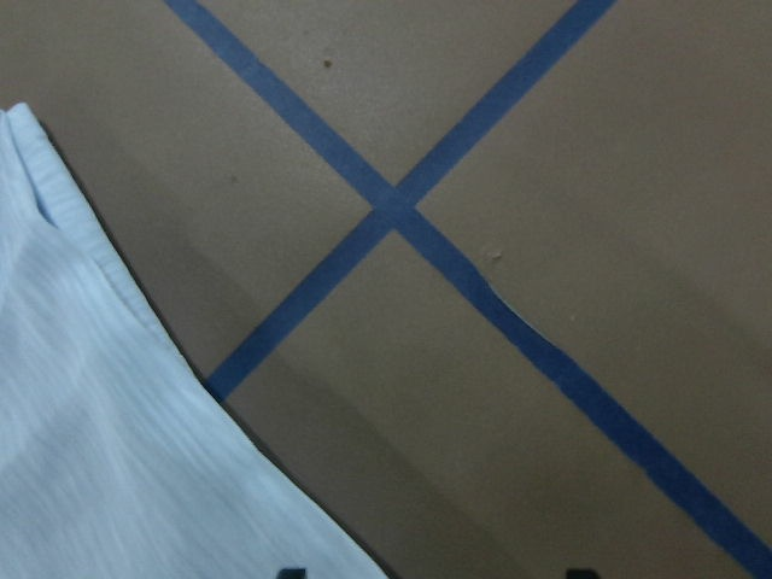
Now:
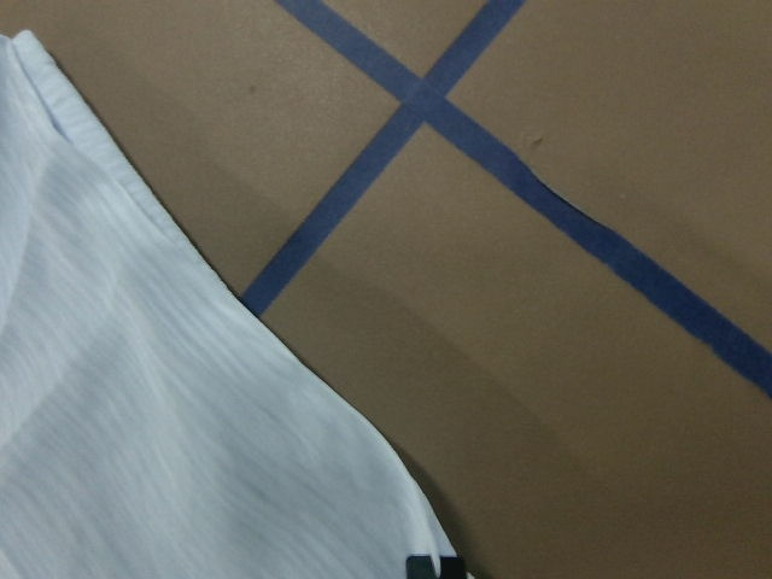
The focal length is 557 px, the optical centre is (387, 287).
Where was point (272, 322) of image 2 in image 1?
[233, 408]
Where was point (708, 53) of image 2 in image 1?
[659, 191]
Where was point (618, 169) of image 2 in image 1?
[569, 292]
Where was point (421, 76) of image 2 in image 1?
[393, 185]
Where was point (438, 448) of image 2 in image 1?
[383, 547]
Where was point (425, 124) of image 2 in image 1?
[394, 231]
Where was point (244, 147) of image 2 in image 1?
[221, 235]
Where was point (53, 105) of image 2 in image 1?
[40, 182]
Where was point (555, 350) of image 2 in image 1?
[500, 460]
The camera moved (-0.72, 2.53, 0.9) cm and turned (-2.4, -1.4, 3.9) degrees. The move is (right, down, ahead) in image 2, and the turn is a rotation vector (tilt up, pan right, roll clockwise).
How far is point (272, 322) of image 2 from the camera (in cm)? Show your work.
Match in image 1: (233, 408)
Lens distortion: small
Corrected for the turn = (233, 408) rotated by (2.4, 1.4, -3.9) degrees = (256, 393)
Shift in y = 393 − 322 = 71 px
Pixels from centre = 393 − 287 = 106 px
Depth = (focal length × move down − pixels from centre × move ahead) / shift = (557 × 2.53 − 106 × 0.9) / 71 = (1409.21 − 95.4) / 71 = 1313.81 / 71 = 18.5 cm
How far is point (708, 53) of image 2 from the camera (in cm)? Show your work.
Match in image 1: (659, 191)
Lens distortion: small
Corrected for the turn = (659, 191) rotated by (2.4, 1.4, -3.9) degrees = (670, 146)
Shift in y = 146 − 53 = 93 px
Pixels from centre = 146 − 287 = -141 px
Depth = (focal length × move down − pixels from centre × move ahead) / shift = (557 × 2.53 − (-141) × 0.9) / 93 = (1409.21 − (-126.9)) / 93 = 1536.11 / 93 = 16.5 cm
